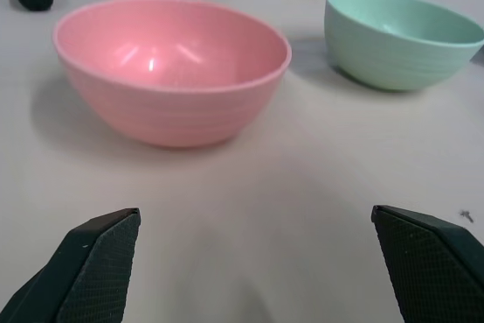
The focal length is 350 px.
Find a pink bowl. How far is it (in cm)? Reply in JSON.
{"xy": [171, 69], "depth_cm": 27.5}
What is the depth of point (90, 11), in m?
0.222
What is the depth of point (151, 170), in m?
0.207
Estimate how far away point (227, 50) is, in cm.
26.5
